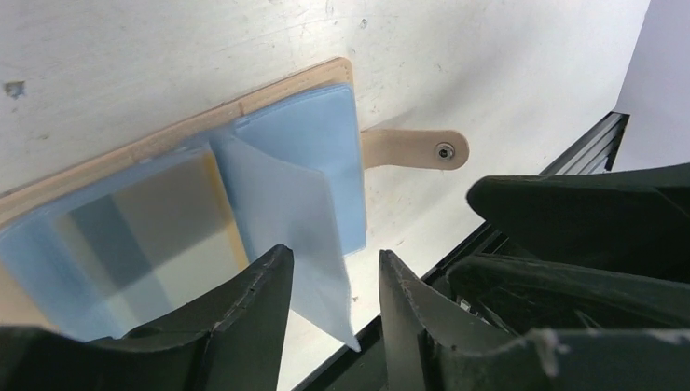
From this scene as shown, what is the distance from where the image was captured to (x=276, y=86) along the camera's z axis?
0.543 feet

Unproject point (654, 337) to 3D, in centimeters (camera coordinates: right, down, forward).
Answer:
(2.5, 1.1, 3.2)

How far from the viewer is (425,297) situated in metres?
0.094

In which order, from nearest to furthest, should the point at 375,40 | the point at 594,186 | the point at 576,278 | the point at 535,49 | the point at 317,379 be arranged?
the point at 576,278, the point at 594,186, the point at 375,40, the point at 317,379, the point at 535,49

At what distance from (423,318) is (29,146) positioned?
119mm

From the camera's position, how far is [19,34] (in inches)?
4.18

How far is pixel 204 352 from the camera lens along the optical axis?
6.2 centimetres

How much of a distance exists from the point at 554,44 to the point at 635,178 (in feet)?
0.747

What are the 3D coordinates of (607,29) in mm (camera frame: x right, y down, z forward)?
(257, -162, 395)

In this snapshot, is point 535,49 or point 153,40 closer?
point 153,40

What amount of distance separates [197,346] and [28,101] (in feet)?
0.316

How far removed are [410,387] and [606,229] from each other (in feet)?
0.393

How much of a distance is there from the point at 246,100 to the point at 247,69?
0.011m

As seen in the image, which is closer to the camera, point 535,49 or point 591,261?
point 591,261

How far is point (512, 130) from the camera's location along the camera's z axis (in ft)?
1.104

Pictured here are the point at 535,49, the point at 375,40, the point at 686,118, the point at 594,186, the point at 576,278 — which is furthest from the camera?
the point at 686,118

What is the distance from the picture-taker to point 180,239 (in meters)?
0.154

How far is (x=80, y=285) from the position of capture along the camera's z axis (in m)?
0.136

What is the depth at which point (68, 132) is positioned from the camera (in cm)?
12.2

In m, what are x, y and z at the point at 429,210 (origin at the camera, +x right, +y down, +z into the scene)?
(0.061, 0.011, 0.293)

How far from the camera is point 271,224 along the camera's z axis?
0.514 ft

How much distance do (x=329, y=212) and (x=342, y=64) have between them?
0.267ft

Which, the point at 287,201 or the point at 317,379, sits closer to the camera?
the point at 287,201
